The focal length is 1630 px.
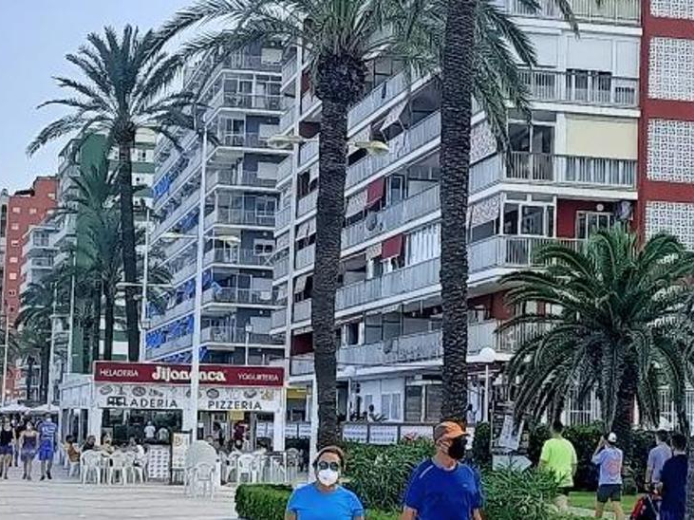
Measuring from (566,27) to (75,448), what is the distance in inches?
757

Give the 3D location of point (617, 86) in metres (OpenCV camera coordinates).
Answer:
(8.11, -5.19, 49.10)

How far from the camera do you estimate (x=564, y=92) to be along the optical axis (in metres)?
48.6

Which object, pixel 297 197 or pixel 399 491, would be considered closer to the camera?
pixel 399 491

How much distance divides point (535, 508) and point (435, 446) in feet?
23.6

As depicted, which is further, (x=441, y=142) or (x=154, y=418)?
(x=154, y=418)

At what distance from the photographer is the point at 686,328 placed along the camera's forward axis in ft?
108

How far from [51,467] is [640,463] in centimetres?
1930

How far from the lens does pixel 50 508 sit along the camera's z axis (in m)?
28.5

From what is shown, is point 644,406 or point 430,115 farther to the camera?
point 430,115

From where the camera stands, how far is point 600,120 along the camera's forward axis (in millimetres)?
48752

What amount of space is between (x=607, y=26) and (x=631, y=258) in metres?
16.9

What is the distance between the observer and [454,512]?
10.6 meters

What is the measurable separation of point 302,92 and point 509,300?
44.2 m

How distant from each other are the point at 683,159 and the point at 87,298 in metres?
38.4

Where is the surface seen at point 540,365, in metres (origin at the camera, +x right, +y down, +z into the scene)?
(3.95, 2.16, 33.38)

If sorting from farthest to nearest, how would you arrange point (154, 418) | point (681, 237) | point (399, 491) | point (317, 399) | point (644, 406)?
1. point (154, 418)
2. point (681, 237)
3. point (644, 406)
4. point (317, 399)
5. point (399, 491)

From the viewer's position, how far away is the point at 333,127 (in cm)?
2711

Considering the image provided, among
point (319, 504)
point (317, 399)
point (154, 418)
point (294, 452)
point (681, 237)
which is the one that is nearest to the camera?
point (319, 504)

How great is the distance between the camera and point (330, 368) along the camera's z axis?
86.0 ft

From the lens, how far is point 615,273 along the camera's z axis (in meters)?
33.6

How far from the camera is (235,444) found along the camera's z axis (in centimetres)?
4792

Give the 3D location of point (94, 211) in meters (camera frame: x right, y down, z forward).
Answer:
(-10.28, -1.99, 66.34)
